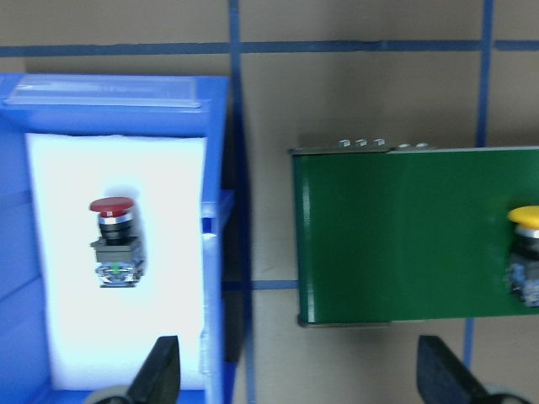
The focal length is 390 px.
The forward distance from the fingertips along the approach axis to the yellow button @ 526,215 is 175 mm.
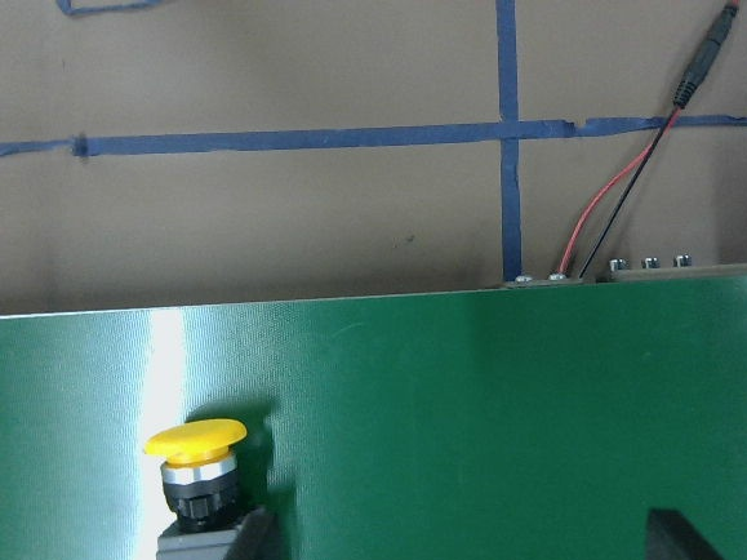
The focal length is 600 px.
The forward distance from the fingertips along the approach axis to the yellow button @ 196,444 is 84 mm.
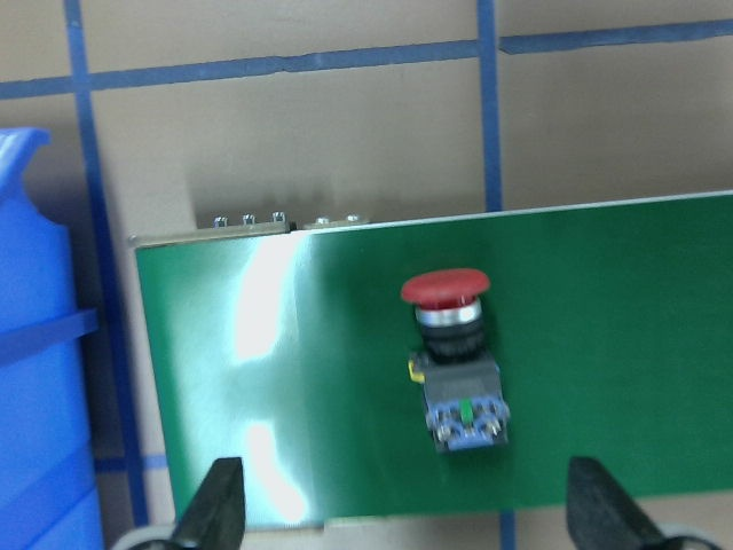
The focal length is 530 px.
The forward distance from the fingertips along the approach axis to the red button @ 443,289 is 88 mm.
